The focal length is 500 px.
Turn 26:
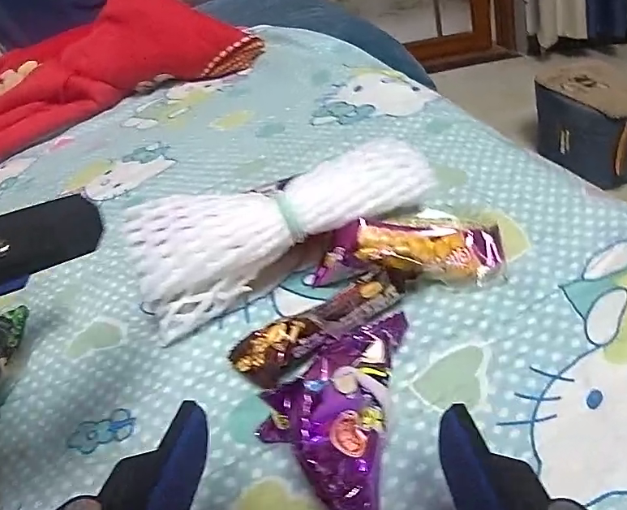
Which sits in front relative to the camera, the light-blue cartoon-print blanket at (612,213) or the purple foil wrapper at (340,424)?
For the light-blue cartoon-print blanket at (612,213) versus the purple foil wrapper at (340,424), closer to the camera is the purple foil wrapper.
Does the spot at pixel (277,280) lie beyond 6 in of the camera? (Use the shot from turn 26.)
yes
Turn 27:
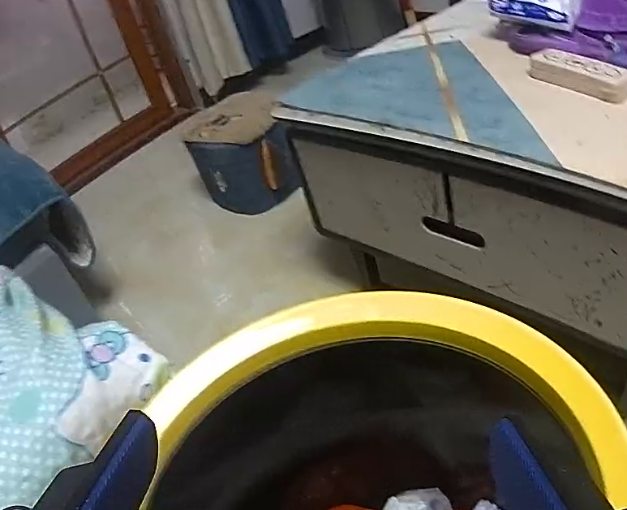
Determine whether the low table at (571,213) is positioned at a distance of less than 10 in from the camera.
no
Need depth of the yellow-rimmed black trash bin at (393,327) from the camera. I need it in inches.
Measured from the camera, the yellow-rimmed black trash bin at (393,327) is 11 in away.
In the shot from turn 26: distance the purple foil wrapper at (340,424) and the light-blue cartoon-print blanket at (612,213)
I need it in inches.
The Euclidean distance from the purple foil wrapper at (340,424) to the light-blue cartoon-print blanket at (612,213) measures 7 in.
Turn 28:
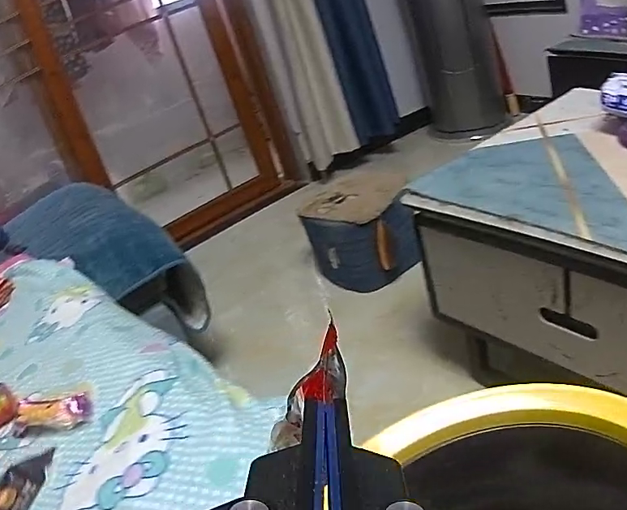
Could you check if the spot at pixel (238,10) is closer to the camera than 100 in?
yes
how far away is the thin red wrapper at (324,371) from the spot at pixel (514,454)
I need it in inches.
The 3D distance between the spot at pixel (514,454) and the thin red wrapper at (324,371) comes to 10 in.
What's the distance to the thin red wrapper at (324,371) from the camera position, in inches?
The z-distance from the camera to the thin red wrapper at (324,371) is 5 in.
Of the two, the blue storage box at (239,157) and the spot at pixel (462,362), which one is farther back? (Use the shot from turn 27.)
Checking the blue storage box at (239,157) against the spot at pixel (462,362), the farther from the camera turns out to be the blue storage box at (239,157).
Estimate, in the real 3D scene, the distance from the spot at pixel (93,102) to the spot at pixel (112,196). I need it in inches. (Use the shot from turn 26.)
The Euclidean distance from the spot at pixel (93,102) to the spot at pixel (112,196) measures 8 in.
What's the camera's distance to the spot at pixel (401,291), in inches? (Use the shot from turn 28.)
The spot at pixel (401,291) sits 54 in from the camera.
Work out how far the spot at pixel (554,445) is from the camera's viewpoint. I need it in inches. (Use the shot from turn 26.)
The distance between the lens and the spot at pixel (554,445) is 5 in.
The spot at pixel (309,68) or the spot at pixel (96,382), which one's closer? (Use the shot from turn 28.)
Comparing the spot at pixel (96,382) and the spot at pixel (309,68), the smaller distance from the camera belongs to the spot at pixel (96,382).
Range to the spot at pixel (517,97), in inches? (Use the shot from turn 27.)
The depth of the spot at pixel (517,97) is 25 in.
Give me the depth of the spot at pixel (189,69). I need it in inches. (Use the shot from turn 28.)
The spot at pixel (189,69) is at a depth of 81 in.
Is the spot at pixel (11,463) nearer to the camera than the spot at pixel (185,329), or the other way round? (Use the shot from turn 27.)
Of the two, the spot at pixel (185,329) and the spot at pixel (11,463), the one nearest the camera is the spot at pixel (11,463).
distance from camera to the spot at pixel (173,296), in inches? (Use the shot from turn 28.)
In camera coordinates, the spot at pixel (173,296) has a depth of 45 in.
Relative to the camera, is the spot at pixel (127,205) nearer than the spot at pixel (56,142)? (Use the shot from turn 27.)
yes
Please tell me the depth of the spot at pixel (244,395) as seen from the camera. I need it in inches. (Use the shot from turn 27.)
The camera sees the spot at pixel (244,395) at a depth of 12 in.
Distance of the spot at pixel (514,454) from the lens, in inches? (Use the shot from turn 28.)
The camera sees the spot at pixel (514,454) at a depth of 12 in.
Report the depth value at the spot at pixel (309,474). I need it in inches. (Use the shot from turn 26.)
The spot at pixel (309,474) appears at a camera distance of 5 in.
